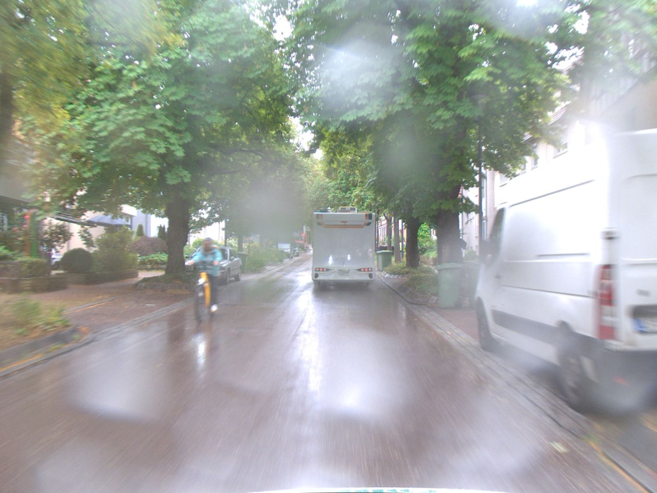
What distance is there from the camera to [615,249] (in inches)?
218

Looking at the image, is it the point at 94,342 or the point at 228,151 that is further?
the point at 228,151

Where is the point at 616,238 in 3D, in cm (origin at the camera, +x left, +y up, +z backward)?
(-243, 6, -552)

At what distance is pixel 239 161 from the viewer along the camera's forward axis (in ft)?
94.4

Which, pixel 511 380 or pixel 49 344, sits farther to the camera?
pixel 49 344

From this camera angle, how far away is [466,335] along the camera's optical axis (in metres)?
11.7

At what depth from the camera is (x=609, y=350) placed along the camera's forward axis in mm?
5626

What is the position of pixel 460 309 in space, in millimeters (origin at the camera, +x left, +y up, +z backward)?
(-3148, -1437, -15683)

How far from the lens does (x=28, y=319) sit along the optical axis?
400 inches

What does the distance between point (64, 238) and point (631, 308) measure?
1060 inches

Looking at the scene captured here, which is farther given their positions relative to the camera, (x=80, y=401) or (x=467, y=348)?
(x=467, y=348)

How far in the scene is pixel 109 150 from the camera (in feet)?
56.9

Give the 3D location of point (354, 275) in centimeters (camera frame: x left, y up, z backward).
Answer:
(-91, -94, -2289)

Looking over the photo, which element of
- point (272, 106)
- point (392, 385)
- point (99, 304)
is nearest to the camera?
point (392, 385)

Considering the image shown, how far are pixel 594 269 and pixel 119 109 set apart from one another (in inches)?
571

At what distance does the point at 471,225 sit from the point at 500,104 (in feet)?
85.3

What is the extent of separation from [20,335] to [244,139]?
19.6 m

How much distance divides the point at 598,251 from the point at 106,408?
474 centimetres

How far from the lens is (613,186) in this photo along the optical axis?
5.61 metres

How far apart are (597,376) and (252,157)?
79.6 ft

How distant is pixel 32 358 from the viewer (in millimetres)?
8960

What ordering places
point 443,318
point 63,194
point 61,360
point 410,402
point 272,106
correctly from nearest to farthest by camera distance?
point 410,402
point 61,360
point 443,318
point 63,194
point 272,106

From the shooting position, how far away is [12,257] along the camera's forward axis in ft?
64.4
